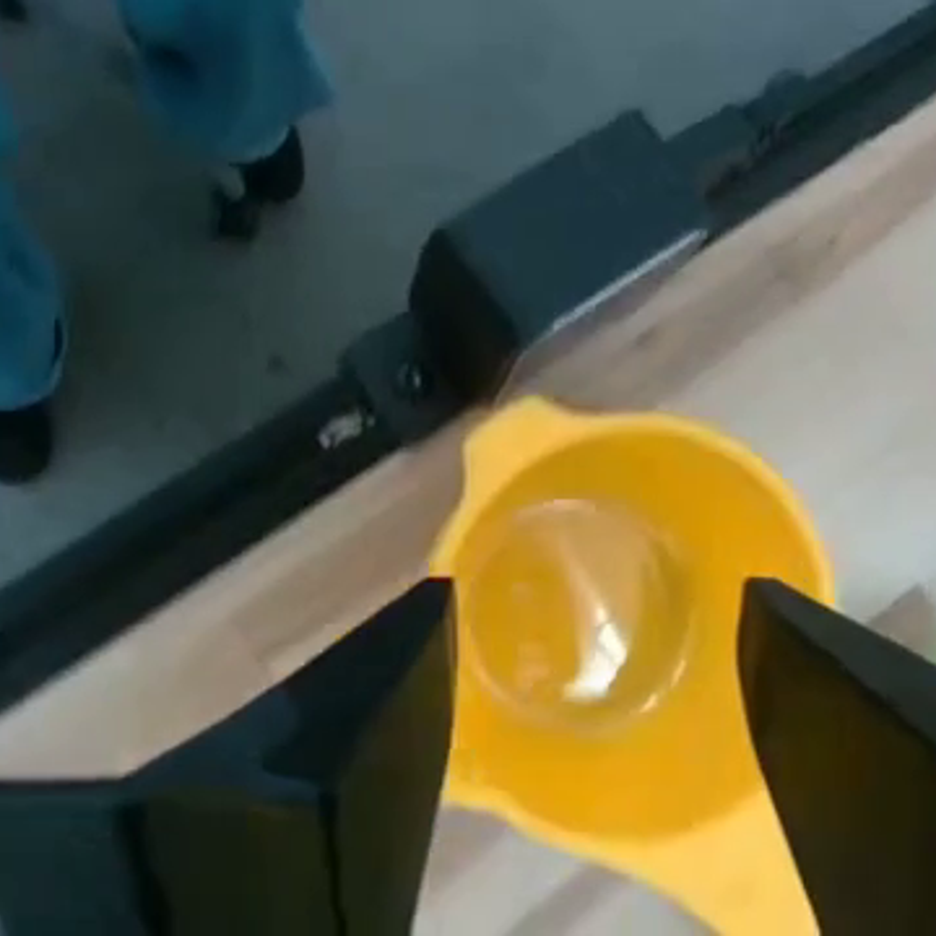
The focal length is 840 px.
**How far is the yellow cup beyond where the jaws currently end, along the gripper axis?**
7.7 cm

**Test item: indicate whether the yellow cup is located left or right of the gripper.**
right

